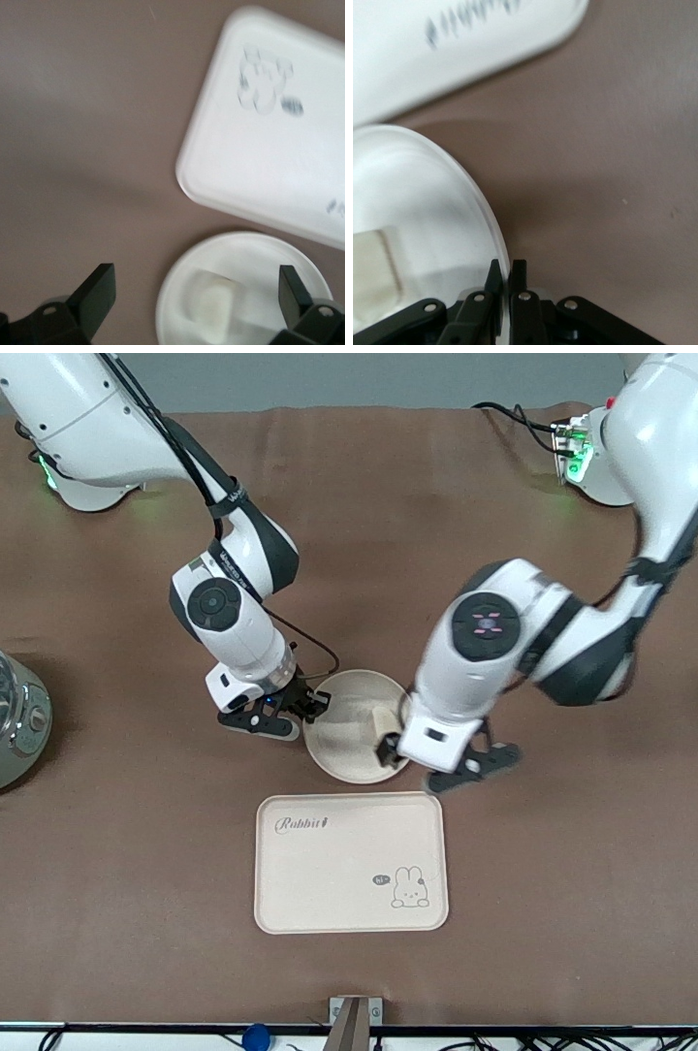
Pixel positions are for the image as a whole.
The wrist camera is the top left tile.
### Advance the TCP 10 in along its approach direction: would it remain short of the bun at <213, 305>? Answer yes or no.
No.

